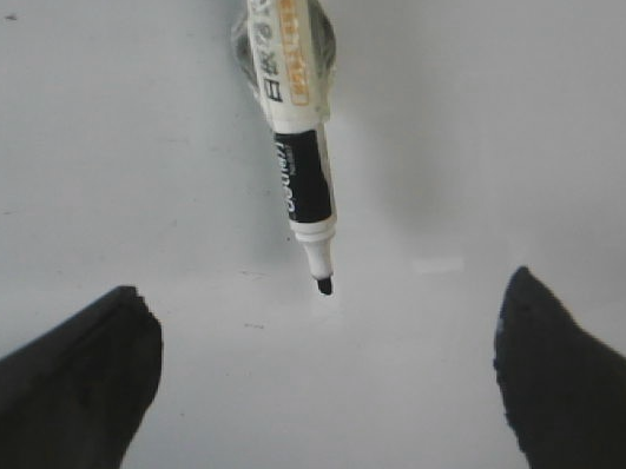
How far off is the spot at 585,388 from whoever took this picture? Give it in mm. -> 83
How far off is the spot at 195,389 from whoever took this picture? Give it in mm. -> 238
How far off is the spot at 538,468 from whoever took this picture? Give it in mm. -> 96
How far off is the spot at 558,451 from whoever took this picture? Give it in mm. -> 90
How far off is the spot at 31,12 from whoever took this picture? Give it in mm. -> 162
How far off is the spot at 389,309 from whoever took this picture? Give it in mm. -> 227
